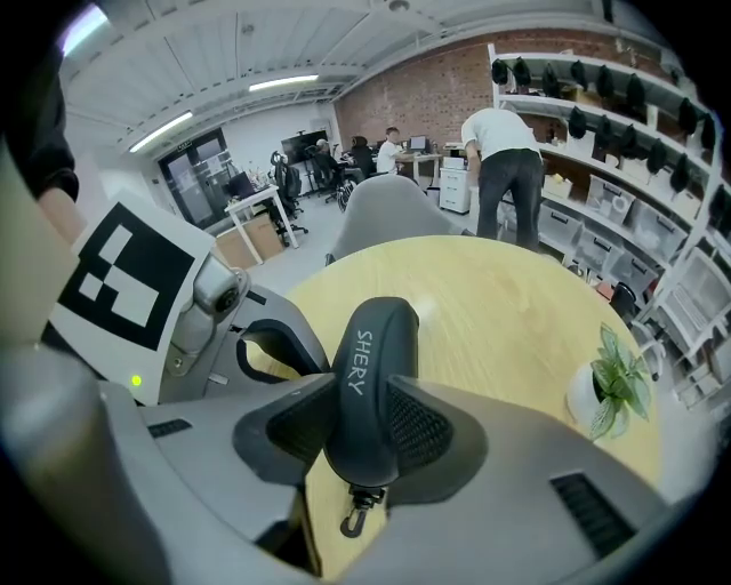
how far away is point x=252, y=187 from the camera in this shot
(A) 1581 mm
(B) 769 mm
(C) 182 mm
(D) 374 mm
(A)
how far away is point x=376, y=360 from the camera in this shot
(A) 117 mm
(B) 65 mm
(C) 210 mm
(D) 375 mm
(A)
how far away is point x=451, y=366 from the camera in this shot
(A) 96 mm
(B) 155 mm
(B)
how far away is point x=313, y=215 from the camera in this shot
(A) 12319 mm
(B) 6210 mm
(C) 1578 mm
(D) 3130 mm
(D)
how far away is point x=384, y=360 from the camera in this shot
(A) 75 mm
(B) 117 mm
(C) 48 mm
(B)
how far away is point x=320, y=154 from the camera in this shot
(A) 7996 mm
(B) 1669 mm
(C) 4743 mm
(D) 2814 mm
(D)
